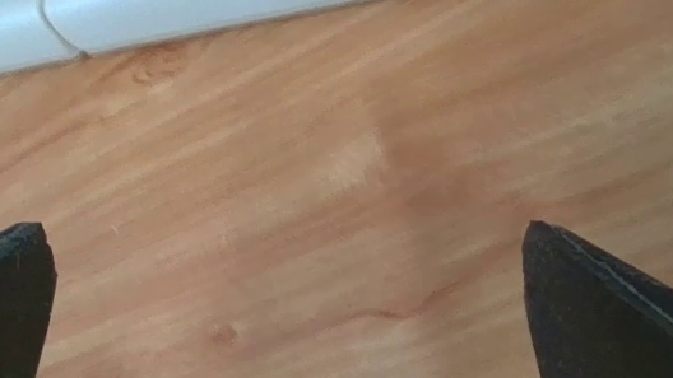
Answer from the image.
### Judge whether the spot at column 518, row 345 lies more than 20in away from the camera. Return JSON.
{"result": false}

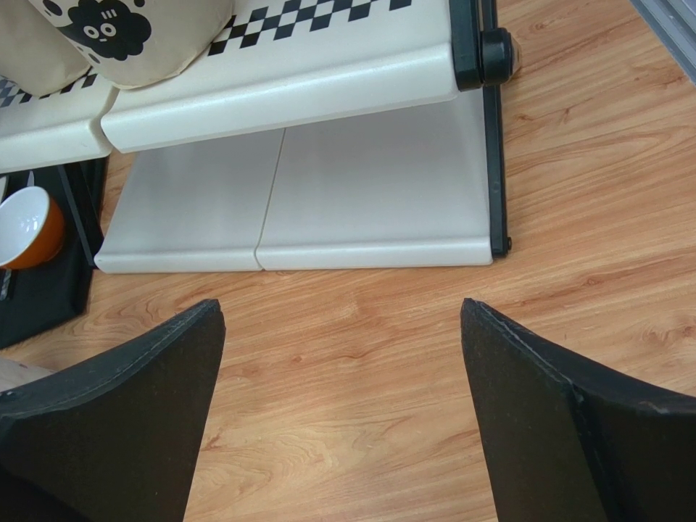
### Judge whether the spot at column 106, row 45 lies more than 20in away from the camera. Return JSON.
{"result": false}

